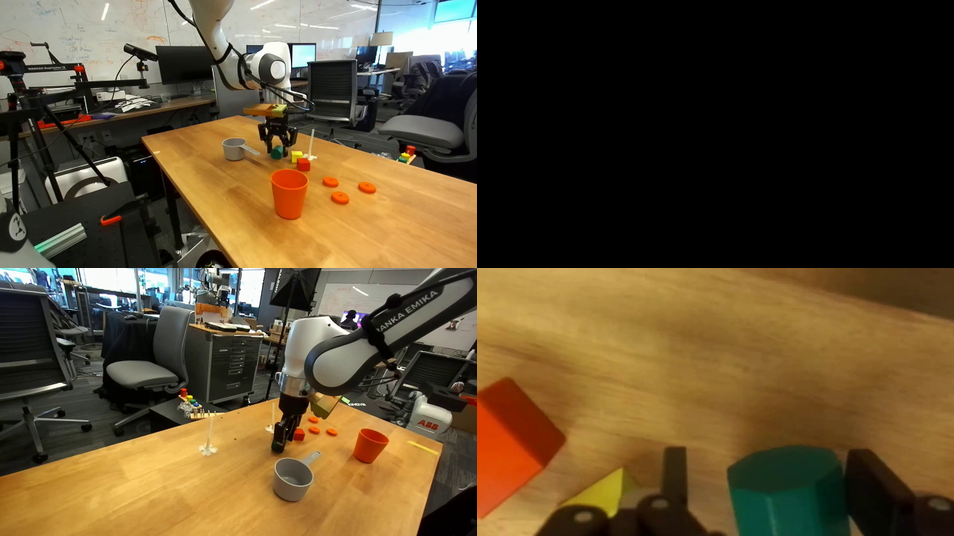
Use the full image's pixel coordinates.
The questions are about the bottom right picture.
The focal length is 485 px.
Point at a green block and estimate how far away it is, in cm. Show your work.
Pixel: (792, 516)
Opposite edges: (736, 526), (845, 508)
Size in pixels = √((845 − 736)² + (526 − 508)²) = 110 px
Actual size ≈ 3.6 cm
Depth = focal length × actual size / size in pixels = 485 × 3.6 / 110 = 15.9 cm
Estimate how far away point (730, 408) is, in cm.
17.9
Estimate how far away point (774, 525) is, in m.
0.149
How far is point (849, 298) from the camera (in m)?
0.166
